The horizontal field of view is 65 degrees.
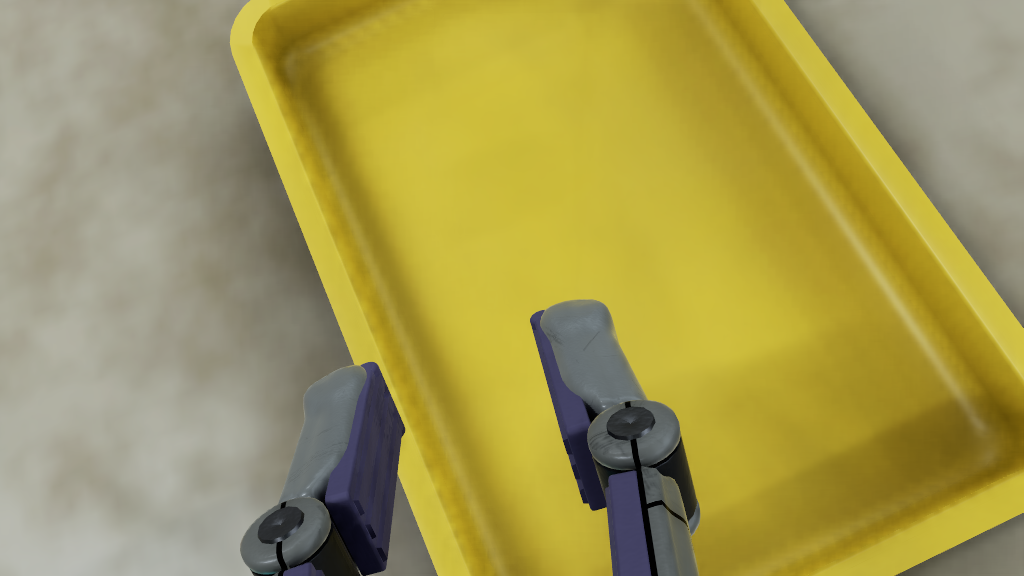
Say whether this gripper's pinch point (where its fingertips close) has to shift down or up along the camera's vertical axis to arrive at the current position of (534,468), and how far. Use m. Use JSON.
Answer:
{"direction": "down", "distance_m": 0.024}

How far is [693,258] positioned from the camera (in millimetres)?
211

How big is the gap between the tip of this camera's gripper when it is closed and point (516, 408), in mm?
79

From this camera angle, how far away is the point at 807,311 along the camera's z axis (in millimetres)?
203

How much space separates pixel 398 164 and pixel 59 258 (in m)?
0.109

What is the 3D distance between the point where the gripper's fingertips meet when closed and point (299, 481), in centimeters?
2.8

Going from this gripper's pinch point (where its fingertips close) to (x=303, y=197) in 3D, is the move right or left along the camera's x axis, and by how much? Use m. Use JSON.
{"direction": "left", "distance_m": 0.048}

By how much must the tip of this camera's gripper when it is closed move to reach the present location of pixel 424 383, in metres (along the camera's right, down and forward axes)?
(-0.016, 0.004, 0.083)

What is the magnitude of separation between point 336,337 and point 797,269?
0.125 meters

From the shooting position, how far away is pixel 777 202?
0.698 ft

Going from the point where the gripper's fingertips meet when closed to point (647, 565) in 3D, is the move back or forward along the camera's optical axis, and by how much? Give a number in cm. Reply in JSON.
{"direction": "back", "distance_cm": 4.5}

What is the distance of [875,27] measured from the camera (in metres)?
0.228

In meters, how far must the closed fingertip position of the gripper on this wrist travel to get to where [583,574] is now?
0.083

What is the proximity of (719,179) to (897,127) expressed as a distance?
0.051 m

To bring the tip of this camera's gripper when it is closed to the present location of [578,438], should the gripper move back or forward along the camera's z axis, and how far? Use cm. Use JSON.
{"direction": "back", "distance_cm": 2.1}

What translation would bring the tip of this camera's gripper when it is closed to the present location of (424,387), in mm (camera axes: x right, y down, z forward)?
(-16, 5, 82)

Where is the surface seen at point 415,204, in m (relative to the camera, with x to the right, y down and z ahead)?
(-0.028, -0.024, 0.228)

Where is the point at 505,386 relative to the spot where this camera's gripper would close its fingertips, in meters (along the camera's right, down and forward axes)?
(0.005, 0.004, 0.080)

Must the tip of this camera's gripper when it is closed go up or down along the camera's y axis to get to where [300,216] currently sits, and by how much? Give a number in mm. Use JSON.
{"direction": "up", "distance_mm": 40}

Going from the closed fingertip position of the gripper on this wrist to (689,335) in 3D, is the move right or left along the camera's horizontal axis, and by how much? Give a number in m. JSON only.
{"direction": "right", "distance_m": 0.053}
